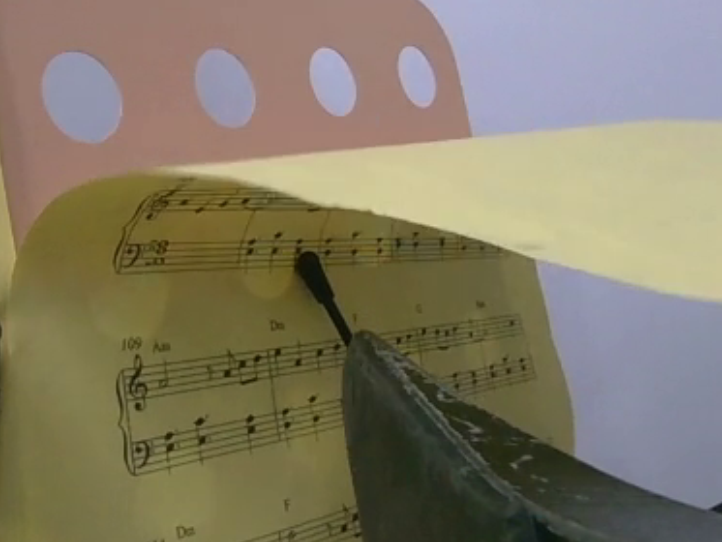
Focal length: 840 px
* **the surface at x=537, y=60 range from camera:** 57.5 centimeters
* **range to the surface at x=202, y=122:** 19.3 centimeters
* **measured depth of the surface at x=248, y=374:** 19.0 centimeters
* **deeper object, the surface at x=155, y=511 vs the surface at x=337, y=107:** The surface at x=337, y=107
* **camera range to the surface at x=314, y=388:** 20.5 centimeters
* **the surface at x=366, y=134 distance from viewpoint:** 24.3 centimeters
* **measured distance the surface at x=314, y=388 to the surface at x=537, y=60:** 42.5 centimeters
